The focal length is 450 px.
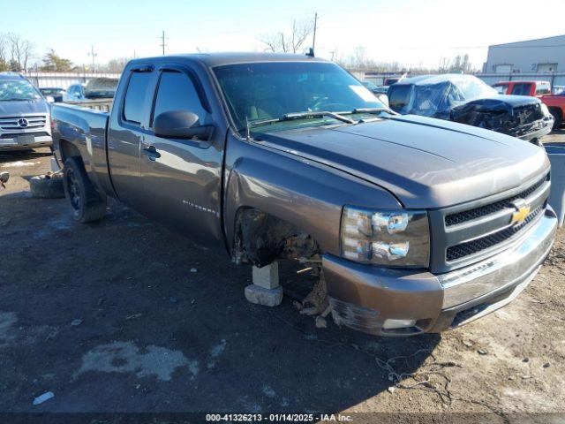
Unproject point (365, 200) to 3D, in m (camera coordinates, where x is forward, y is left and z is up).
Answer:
(2.35, -0.43, 0.06)

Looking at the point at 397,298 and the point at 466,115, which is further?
the point at 466,115

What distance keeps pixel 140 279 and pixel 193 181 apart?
4.64ft

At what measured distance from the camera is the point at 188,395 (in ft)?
9.05

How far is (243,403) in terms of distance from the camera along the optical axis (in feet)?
8.84

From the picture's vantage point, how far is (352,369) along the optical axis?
2996 millimetres

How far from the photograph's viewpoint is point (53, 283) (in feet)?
14.1

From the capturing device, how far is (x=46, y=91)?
23.5 m

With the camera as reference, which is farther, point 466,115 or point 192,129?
point 466,115

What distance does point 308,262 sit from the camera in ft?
10.4

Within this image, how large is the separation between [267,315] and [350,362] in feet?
2.70

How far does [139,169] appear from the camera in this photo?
417 cm

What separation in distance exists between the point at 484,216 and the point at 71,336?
2.99m

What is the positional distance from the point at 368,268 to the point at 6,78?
11.9 m

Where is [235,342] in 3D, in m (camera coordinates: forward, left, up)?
(3.29, 0.34, -0.94)

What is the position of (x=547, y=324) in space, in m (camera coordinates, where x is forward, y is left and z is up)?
(3.46, -2.02, -0.86)

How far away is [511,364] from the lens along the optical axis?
3.02 m

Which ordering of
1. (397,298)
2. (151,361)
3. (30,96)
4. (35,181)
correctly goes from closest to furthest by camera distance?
1. (397,298)
2. (151,361)
3. (35,181)
4. (30,96)

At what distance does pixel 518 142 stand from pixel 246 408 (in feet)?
8.53

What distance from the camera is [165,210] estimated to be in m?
4.00

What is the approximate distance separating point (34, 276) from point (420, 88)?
7839mm

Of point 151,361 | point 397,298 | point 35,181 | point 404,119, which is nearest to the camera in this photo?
point 397,298

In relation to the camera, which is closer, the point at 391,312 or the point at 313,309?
the point at 391,312
